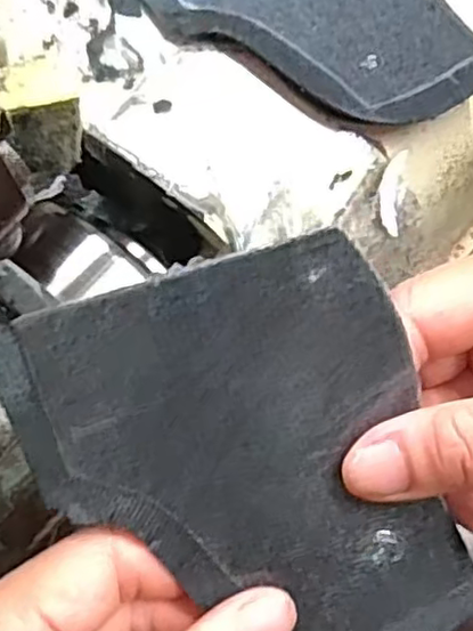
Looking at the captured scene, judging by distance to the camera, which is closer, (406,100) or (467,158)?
(406,100)

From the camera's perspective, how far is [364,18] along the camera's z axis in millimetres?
261

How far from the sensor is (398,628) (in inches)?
6.97

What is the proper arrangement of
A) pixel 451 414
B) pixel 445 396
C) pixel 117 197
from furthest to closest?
pixel 117 197, pixel 445 396, pixel 451 414

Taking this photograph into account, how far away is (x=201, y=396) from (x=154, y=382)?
11 mm

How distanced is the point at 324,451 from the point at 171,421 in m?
0.038

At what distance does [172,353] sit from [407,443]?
5.8 cm

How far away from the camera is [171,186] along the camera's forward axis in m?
0.239

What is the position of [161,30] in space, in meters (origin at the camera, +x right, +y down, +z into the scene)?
(-0.026, -0.097, 0.263)

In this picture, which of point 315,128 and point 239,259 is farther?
point 315,128

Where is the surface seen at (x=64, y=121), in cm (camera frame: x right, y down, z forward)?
(-5.0, -5.6, 22.1)

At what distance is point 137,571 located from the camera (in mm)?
166

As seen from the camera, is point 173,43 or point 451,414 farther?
point 173,43

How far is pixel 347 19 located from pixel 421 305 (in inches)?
5.06

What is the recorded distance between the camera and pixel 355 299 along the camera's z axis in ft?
0.554

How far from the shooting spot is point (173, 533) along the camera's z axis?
166mm

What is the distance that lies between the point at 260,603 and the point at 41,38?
0.660ft

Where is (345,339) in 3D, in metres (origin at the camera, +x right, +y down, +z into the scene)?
(0.026, 0.006, 0.170)

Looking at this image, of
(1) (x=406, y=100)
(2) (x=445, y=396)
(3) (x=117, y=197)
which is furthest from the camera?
(3) (x=117, y=197)

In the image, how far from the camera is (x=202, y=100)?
0.836ft

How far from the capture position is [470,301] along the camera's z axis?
0.574 ft

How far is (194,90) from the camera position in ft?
0.839

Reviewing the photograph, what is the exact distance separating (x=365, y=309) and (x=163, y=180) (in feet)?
0.320
